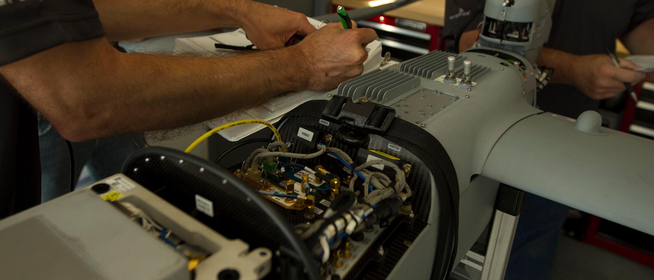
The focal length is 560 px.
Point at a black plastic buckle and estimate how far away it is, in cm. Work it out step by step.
Position in the image: (359, 114)
Endpoints: (325, 107), (392, 120)
Size in pixels = √((392 − 325)² + (120 − 107)²) = 68 px
Actual size ≈ 7.2 cm
Distance = focal length × actual size / size in pixels = 560 × 7.2 / 68 = 59.3 cm
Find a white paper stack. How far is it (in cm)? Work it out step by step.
Position in the image: (272, 103)
Endpoints: (174, 49), (378, 66)
Size in pixels = √((378 − 174)² + (66 − 49)²) = 205 px
Actual size ≈ 27.5 cm
Distance = focal length × actual size / size in pixels = 560 × 27.5 / 205 = 75.1 cm
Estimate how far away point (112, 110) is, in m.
0.571
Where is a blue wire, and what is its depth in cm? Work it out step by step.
Position in the image: (352, 169)
Endpoints: (331, 152), (372, 189)
Size in pixels = √((372 − 331)² + (189 − 152)²) = 55 px
Actual size ≈ 5.6 cm
Distance = focal length × actual size / size in pixels = 560 × 5.6 / 55 = 57.0 cm
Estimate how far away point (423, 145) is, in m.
0.570
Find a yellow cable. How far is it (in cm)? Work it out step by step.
Position in the image: (228, 126)
Endpoints: (183, 150), (271, 124)
Size in pixels = √((271 − 183)² + (150 − 124)²) = 92 px
Actual size ≈ 9.4 cm
Distance = focal length × actual size / size in pixels = 560 × 9.4 / 92 = 57.2 cm
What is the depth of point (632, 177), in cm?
59.7
